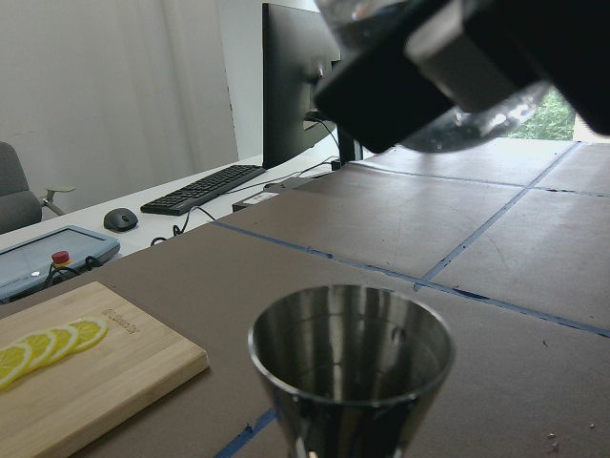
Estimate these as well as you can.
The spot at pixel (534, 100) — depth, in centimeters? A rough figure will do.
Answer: 9 cm.
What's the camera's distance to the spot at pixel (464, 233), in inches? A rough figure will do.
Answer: 25 in.
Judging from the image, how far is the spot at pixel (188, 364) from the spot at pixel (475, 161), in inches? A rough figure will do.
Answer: 32 in.
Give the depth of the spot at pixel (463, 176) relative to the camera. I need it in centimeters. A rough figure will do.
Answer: 88 cm.
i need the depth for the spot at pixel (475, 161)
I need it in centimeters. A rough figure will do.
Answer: 98 cm.
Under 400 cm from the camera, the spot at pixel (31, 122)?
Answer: Yes.
